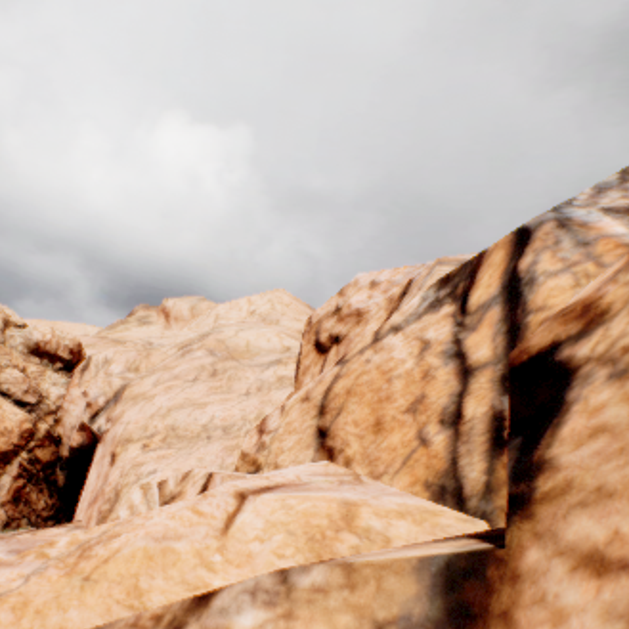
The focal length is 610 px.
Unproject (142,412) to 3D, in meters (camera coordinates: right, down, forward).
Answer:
(-6.21, 3.55, 21.10)

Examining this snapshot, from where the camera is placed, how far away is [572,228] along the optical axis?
12245mm

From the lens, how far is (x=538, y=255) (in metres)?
12.4

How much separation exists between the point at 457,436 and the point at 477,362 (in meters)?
1.71

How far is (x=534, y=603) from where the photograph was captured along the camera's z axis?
3.28 metres

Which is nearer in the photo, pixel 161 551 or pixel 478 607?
pixel 478 607

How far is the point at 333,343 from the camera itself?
2062cm

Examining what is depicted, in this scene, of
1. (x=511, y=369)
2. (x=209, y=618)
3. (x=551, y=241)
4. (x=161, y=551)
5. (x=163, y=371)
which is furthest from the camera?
(x=163, y=371)

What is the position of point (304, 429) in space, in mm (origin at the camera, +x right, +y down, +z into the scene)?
(-285, 3010, 15467)

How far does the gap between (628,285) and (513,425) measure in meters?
1.33

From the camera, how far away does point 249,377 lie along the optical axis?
75.6 ft

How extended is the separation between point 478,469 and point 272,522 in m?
3.69

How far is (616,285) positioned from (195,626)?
4.21 m

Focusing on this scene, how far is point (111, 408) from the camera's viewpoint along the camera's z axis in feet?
78.4

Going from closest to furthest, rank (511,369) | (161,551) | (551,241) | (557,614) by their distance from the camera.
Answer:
(557,614)
(511,369)
(161,551)
(551,241)

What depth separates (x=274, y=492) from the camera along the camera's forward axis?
38.3 ft

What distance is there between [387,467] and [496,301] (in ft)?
12.8

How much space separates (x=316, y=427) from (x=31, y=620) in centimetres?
800

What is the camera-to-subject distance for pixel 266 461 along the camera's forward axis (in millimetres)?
15854

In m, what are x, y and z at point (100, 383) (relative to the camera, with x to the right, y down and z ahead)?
(-9.26, 3.02, 25.28)

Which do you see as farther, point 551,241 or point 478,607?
point 551,241

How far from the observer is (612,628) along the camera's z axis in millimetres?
2787
